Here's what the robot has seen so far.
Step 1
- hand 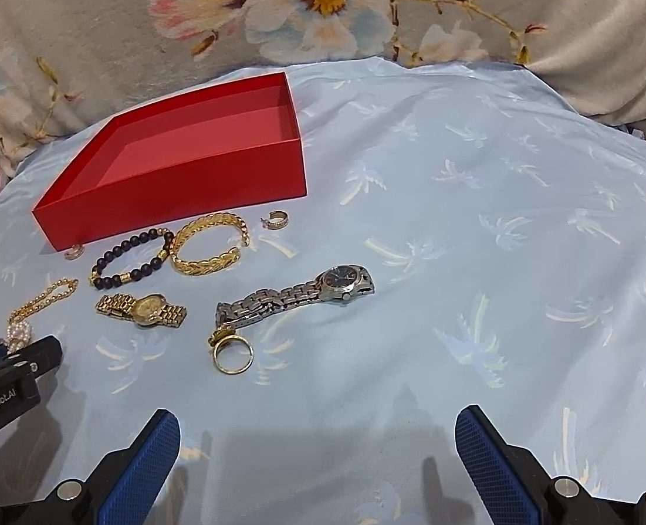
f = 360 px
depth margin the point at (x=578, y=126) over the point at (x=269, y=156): 17.0 cm
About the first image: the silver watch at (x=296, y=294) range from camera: 19.6 cm
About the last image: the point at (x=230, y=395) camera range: 15.4 cm
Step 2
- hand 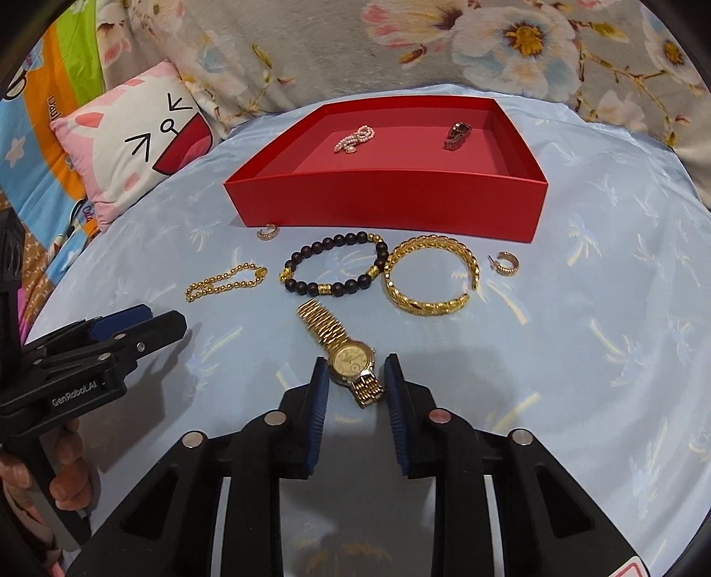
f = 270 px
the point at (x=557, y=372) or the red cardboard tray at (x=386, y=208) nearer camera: the point at (x=557, y=372)
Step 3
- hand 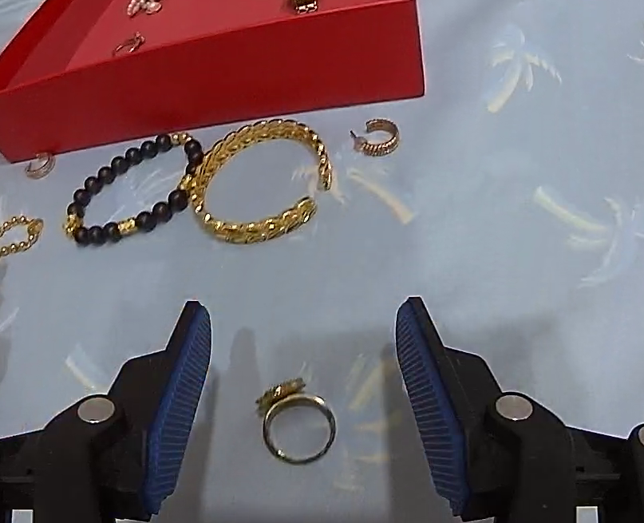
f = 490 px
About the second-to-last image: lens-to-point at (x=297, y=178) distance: 17.4 cm
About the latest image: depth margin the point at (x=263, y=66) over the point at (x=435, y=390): 10.3 cm
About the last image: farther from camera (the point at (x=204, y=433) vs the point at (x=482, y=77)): the point at (x=482, y=77)
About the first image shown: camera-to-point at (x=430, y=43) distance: 50.1 cm
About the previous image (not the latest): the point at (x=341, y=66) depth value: 37.0 cm
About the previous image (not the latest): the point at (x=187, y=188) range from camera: 35.8 cm
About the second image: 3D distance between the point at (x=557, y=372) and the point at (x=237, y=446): 14.0 cm
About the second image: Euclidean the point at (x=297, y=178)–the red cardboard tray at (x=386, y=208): 6.5 cm
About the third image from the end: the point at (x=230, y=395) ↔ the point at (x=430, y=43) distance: 59.1 cm
